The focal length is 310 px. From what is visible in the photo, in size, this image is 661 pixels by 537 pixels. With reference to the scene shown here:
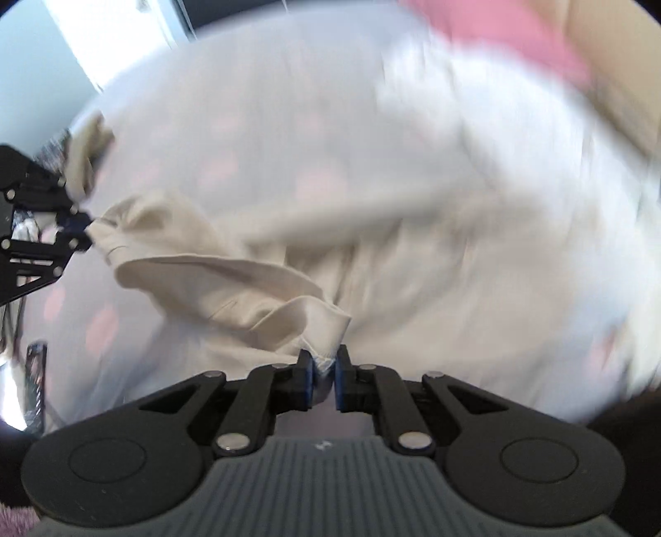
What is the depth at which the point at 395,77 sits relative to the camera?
0.511 m

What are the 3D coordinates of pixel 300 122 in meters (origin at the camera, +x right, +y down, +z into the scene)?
(-0.049, -0.263, 0.451)

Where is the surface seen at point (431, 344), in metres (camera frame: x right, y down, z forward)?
(0.093, 0.054, 0.278)

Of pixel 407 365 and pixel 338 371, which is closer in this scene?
pixel 338 371

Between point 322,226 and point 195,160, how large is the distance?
0.286 metres

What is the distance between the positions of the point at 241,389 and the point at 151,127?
0.721 meters

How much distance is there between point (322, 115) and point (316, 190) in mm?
185

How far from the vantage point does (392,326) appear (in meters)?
0.288

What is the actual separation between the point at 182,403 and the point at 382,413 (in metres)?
0.052

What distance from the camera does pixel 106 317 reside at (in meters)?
0.312

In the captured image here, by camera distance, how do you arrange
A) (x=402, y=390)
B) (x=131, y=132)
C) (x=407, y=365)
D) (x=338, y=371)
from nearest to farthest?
(x=402, y=390) < (x=338, y=371) < (x=407, y=365) < (x=131, y=132)

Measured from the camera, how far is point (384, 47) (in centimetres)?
61.5

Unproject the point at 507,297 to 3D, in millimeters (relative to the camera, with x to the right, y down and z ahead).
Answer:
(180, 12, 283)

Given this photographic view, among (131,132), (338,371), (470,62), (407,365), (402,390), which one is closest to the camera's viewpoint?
(402,390)

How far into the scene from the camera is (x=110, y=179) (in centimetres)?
47.0

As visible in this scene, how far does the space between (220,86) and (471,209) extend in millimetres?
630

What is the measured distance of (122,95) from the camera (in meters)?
0.792

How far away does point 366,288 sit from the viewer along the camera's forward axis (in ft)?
0.975

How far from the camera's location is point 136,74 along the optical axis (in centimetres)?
92.0

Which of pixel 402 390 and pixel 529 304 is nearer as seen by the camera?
pixel 402 390

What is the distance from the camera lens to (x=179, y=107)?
57.5 centimetres

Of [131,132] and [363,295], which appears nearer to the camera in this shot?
[363,295]

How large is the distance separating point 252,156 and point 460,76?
1.262 ft
